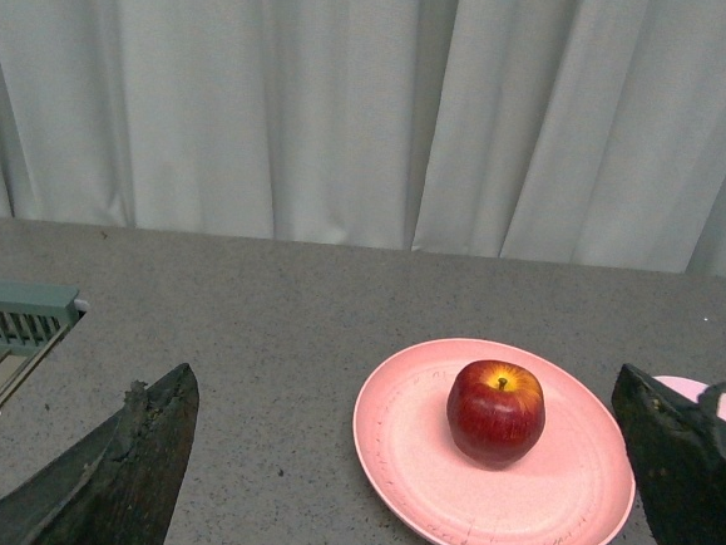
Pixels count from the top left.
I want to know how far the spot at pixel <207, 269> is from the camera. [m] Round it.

roughly 0.65 m

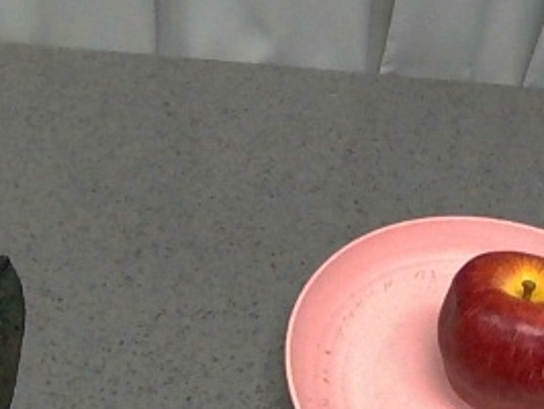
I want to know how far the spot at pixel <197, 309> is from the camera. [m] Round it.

roughly 0.49 m

